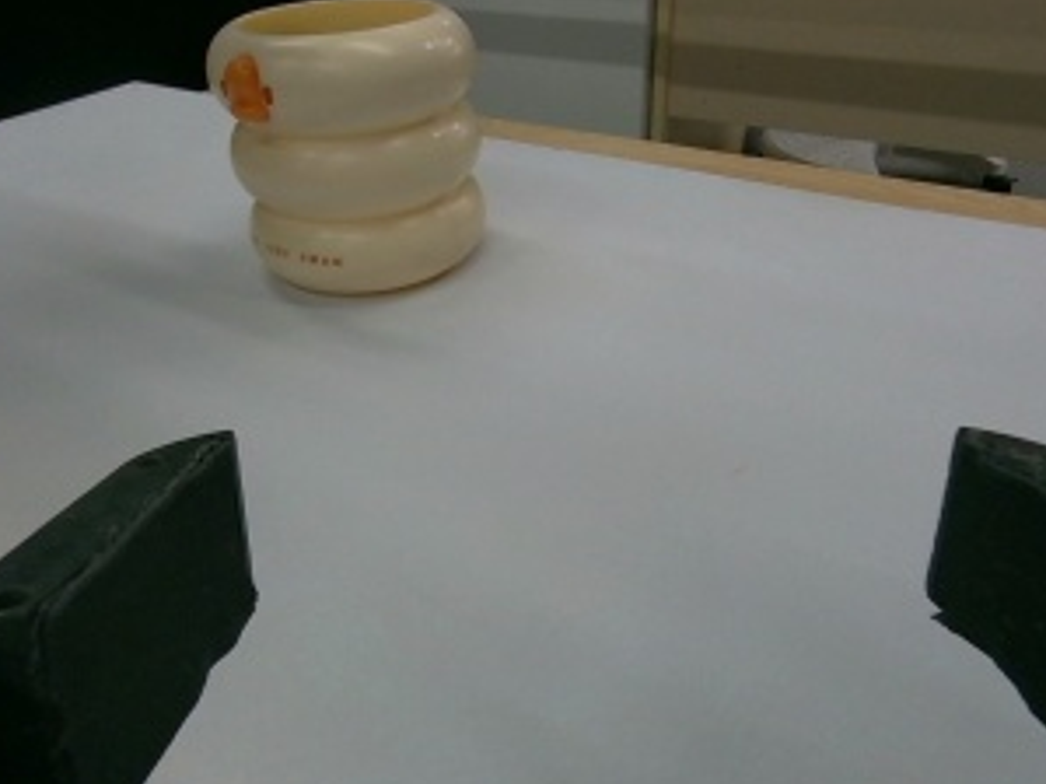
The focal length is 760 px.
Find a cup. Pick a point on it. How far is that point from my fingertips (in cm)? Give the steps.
Where the fingertips would meet: at (583, 456), depth ≈ 11.2 cm
Cup: at (348, 141), depth ≈ 27.9 cm
Forward = object depth - fingertip depth = 27.9 - 11.2 = 16.7 cm
Right of the fingertips ≈ -7.3 cm
Down from the fingertips ≈ -10.6 cm
Total distance = √(forward² + right² + down²) = √(16.7² + (-7.3)² + (-10.6)²) = 21.1 cm
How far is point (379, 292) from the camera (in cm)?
31.3
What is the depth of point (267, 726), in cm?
16.5
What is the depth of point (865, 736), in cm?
15.8
